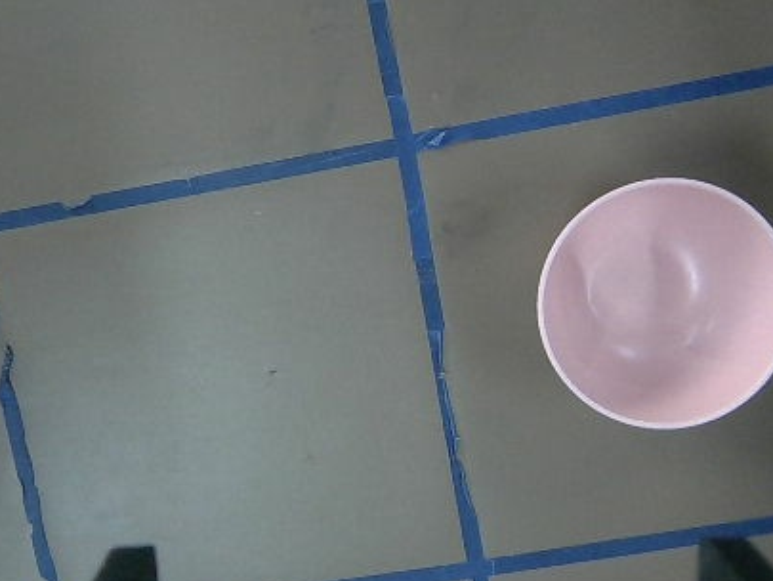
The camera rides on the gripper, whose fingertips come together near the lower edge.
(1) What distance separates the bowl near (665, 302) from the camera?
Solution: Roughly 45.5 cm.
(2) Please say if the bowl near (665, 302) is on the left or right of the tool.
Solution: Confirmed: right.
